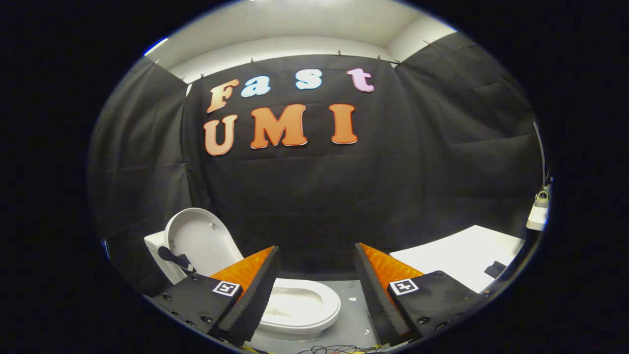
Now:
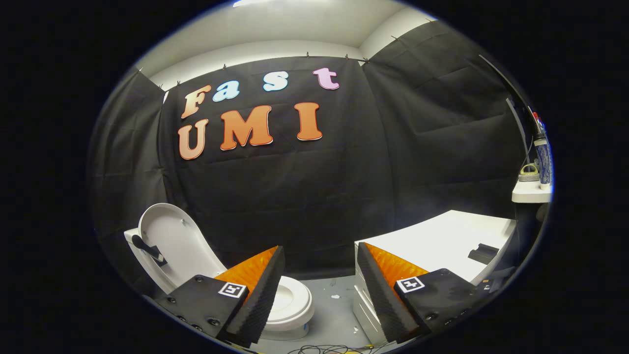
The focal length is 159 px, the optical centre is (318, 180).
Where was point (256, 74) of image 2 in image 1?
[288, 71]
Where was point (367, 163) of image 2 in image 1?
[399, 170]
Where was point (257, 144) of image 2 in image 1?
[290, 144]
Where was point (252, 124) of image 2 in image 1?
[285, 123]
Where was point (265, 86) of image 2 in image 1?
[298, 84]
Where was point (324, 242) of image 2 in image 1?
[348, 247]
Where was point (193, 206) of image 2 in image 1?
[218, 203]
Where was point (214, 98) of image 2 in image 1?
[243, 93]
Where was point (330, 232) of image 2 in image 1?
[356, 237]
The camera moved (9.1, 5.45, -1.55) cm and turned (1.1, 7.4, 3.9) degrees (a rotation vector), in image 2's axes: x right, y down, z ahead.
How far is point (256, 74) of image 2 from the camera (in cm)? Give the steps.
In image 1: (288, 71)
Lens distortion: too large to triangulate
Depth by eye ≈ 105.3 cm
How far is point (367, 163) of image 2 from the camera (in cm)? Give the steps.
In image 1: (399, 170)
Lens distortion: too large to triangulate
Depth by eye ≈ 121.0 cm
